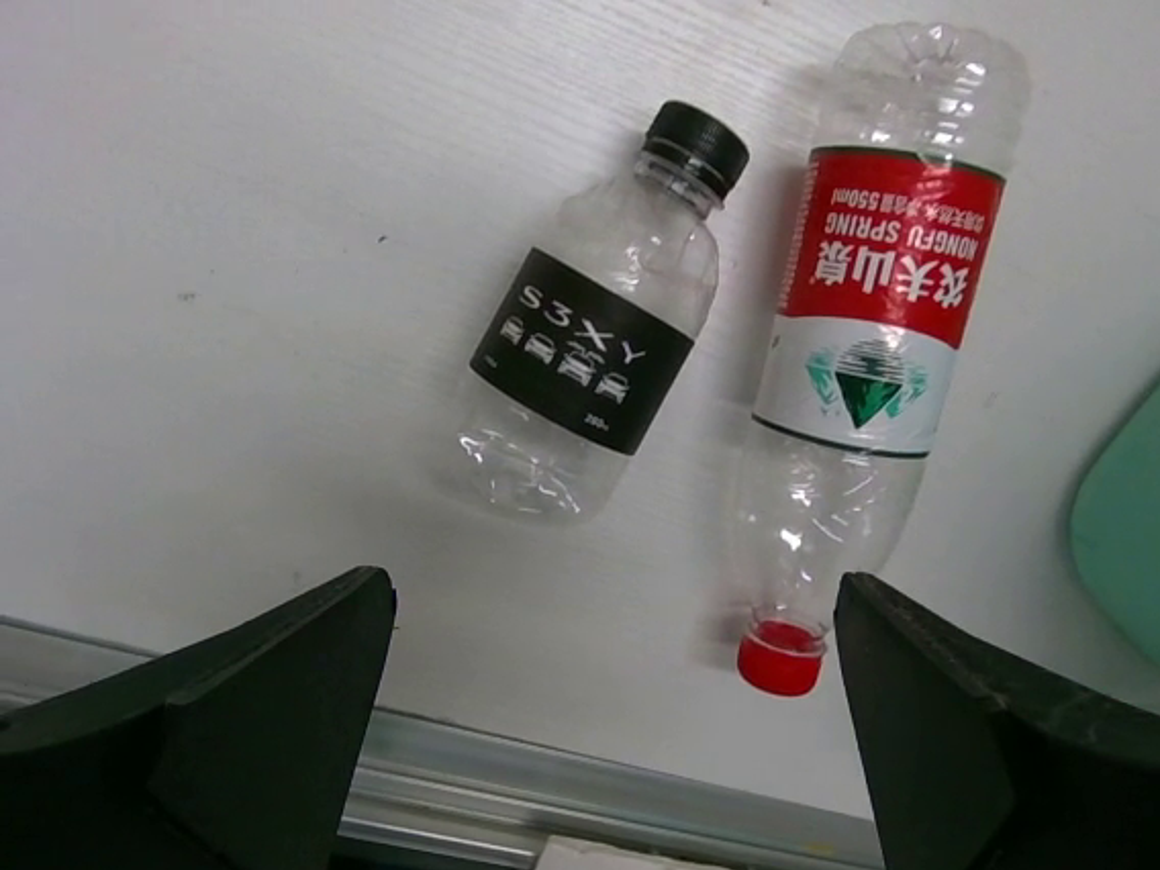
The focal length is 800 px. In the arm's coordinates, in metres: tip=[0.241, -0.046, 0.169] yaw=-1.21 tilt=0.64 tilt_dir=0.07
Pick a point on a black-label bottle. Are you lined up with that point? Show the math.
Black-label bottle: pixel (603, 337)
Spot straight below the gripper: (553, 463)
Gap right in the picture ≈ 0.015 m
Gap up in the picture ≈ 0.037 m
Picture right, in the arm's axes = (cos(yaw), sin(yaw)) = (cos(-1.21), sin(-1.21)) = (0.353, -0.936)
Picture up, in the arm's axes = (-sin(yaw), cos(yaw)) = (0.936, 0.353)
Move = gap right · picture right + gap up · picture up = 0.015 · (0.353, -0.936) + 0.037 · (0.936, 0.353) = (0.040, -0.001) m
Target = tip + move = (0.241, -0.046) + (0.040, -0.001) = (0.281, -0.047) m
Distance to move = √(0.040² + (-0.001)²) = 0.040 m
Lined up (within 0.02 m)? 0.040 ≥ 0.02, so no
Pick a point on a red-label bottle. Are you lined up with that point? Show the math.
Red-label bottle: pixel (868, 307)
Spot straight below the gripper: (553, 463)
Gap right in the picture ≈ 0.097 m
Gap up in the picture ≈ 0.046 m
Picture right, in the arm's axes = (cos(yaw), sin(yaw)) = (cos(-1.21), sin(-1.21)) = (0.353, -0.936)
Picture up, in the arm's axes = (-sin(yaw), cos(yaw)) = (0.936, 0.353)
Move = gap right · picture right + gap up · picture up = 0.097 · (0.353, -0.936) + 0.046 · (0.936, 0.353) = (0.077, -0.075) m
Target = tip + move = (0.241, -0.046) + (0.077, -0.075) = (0.318, -0.121) m
Distance to move = √(0.077² + (-0.075)²) = 0.107 m
Lined up (within 0.02 m)? 0.107 ≥ 0.02, so no
